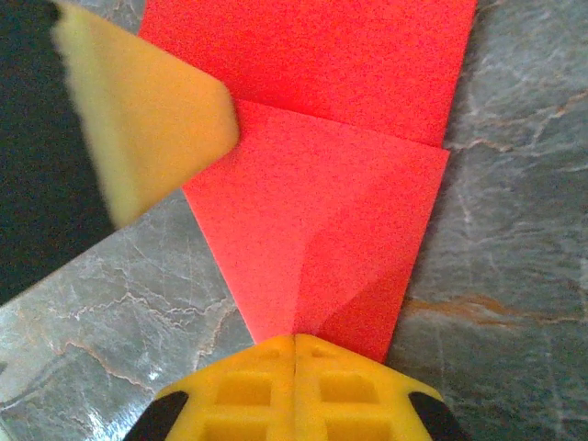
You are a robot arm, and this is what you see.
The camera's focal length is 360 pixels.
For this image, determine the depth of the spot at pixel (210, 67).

9.7 centimetres

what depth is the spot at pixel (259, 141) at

8.9 centimetres

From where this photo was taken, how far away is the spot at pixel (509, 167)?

6.4 centimetres

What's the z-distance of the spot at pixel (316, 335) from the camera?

8.7 centimetres

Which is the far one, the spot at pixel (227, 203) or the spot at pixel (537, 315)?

The spot at pixel (227, 203)

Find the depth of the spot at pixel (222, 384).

6.9 centimetres

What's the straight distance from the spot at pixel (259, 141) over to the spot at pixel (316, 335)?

5.0 centimetres

